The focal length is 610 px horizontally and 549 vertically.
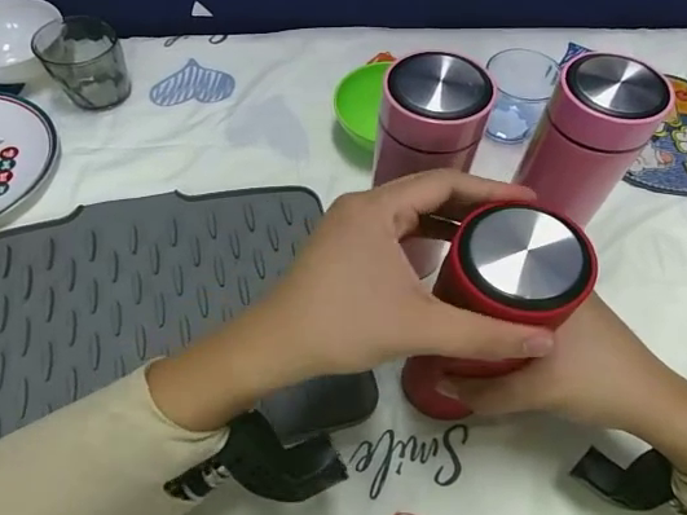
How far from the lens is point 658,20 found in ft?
2.198

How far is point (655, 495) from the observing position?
14.35 inches

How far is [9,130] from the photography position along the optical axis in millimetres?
560

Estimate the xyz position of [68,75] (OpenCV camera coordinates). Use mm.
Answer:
(-246, -182, 539)

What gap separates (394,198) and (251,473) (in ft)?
0.511

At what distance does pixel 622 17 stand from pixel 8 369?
724mm

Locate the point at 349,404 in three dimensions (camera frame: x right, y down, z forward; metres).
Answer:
(0.005, 0.113, 0.444)

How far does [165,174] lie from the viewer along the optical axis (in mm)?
543

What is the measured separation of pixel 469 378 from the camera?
339mm

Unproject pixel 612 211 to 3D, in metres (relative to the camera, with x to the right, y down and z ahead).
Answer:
(0.241, -0.046, 0.532)

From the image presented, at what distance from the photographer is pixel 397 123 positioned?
0.333 meters

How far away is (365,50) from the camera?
656 mm

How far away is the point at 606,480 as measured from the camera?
14.75 inches

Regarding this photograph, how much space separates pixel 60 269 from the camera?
493 millimetres
